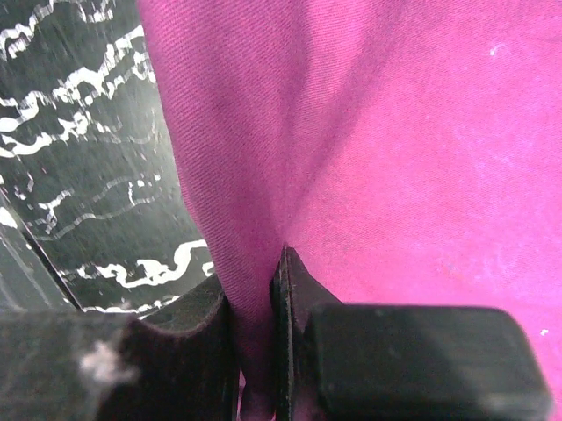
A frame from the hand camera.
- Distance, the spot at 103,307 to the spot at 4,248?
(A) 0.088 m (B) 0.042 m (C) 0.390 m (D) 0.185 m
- A
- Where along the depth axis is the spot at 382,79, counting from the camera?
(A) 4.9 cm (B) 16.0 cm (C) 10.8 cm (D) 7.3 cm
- B
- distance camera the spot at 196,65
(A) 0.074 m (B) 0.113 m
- A
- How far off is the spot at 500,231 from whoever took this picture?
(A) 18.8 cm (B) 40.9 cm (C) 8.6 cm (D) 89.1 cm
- A
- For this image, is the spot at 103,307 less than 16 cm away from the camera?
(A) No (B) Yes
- A
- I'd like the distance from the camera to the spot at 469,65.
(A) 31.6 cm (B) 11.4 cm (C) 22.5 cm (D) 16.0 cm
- D
